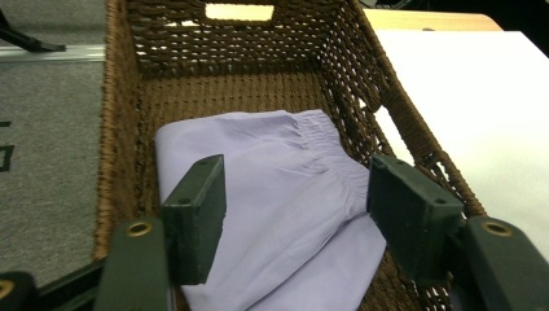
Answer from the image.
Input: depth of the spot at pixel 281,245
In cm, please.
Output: 24.5 centimetres from the camera.
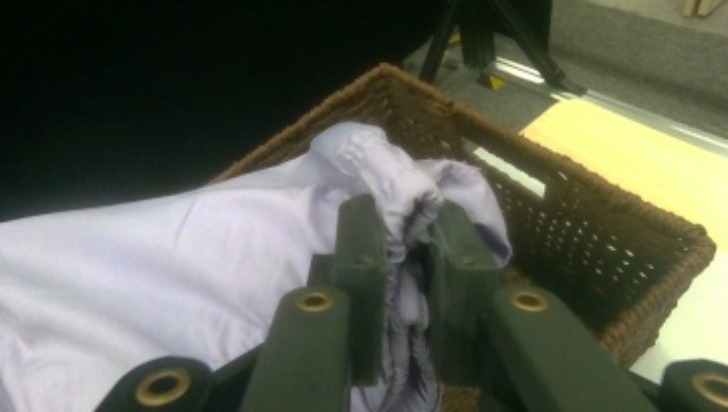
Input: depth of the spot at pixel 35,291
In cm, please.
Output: 15.9 centimetres from the camera.
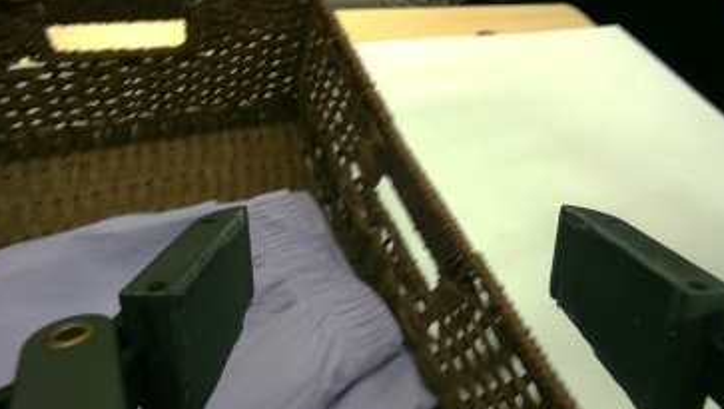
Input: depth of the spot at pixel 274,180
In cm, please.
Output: 33.9 centimetres from the camera.
